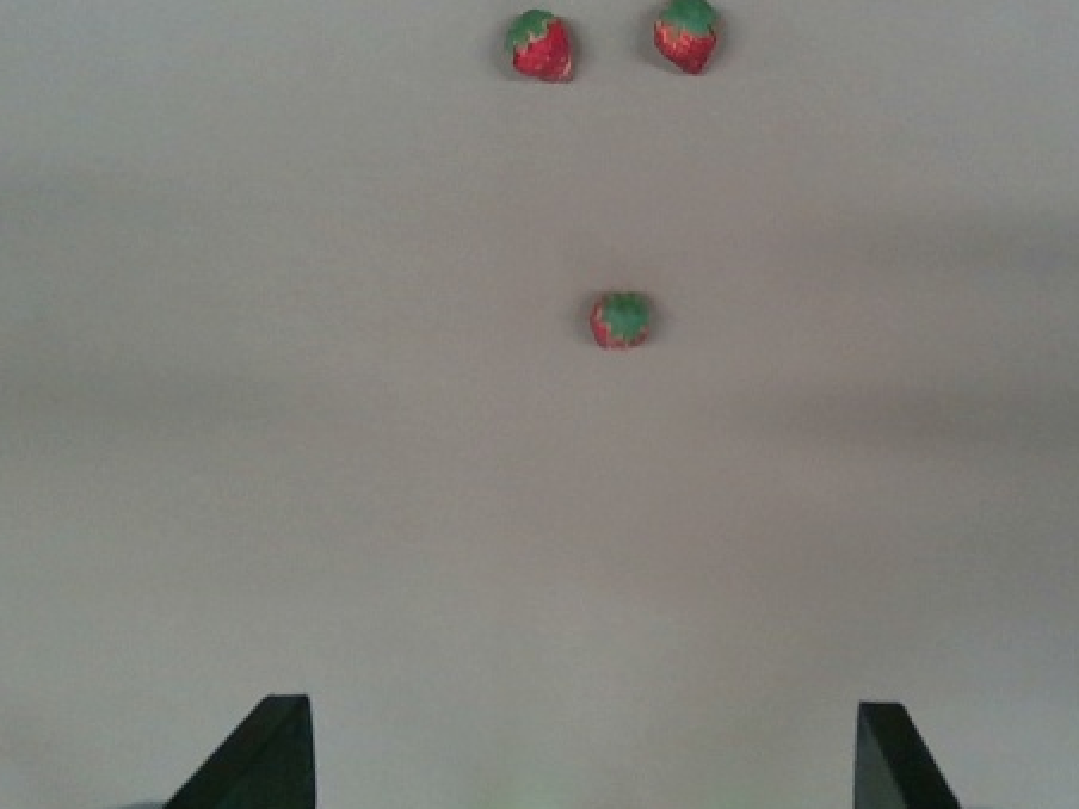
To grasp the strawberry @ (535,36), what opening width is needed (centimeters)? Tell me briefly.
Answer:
The true width of the strawberry @ (535,36) is 3.0 cm.
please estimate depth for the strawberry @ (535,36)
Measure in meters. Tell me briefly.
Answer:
The strawberry @ (535,36) is at a depth of 0.444 m.
